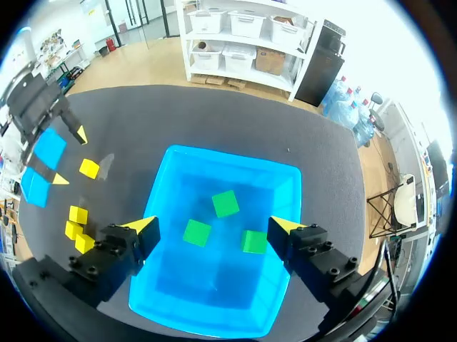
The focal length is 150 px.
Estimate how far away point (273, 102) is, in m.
0.311
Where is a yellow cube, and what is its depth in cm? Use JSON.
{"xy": [89, 167], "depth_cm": 21.7}
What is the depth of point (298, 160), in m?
0.252
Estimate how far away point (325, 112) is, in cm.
117.0
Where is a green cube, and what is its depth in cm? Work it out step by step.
Position in the image: (226, 204)
Endpoints: (222, 193), (229, 215)
Size in the image = √((229 − 222)² + (215 − 193)²) = 23 px
Actual size ≈ 2.9 cm
Depth = focal length × actual size / size in the image = 150 × 2.9 / 23 = 18.9 cm
